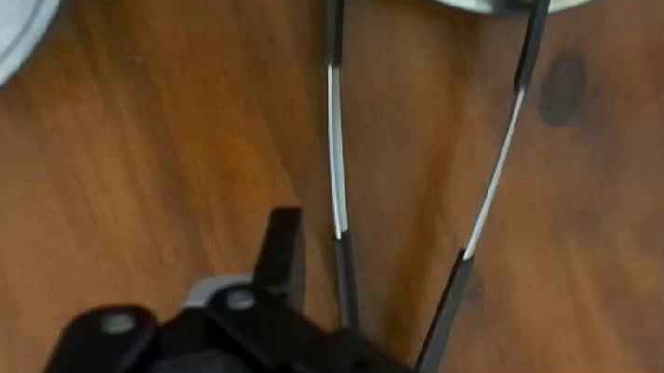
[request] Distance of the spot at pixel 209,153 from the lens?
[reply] Approximately 30.0cm.
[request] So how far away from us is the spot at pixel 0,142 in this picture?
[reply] Roughly 28.5cm.
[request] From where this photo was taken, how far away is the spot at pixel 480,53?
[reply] Estimated at 31.4cm.
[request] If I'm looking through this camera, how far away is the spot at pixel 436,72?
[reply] Approximately 31.2cm.
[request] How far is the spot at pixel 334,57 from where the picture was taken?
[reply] Depth: 29.2cm.
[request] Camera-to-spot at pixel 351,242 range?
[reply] 31.9cm, roughly.
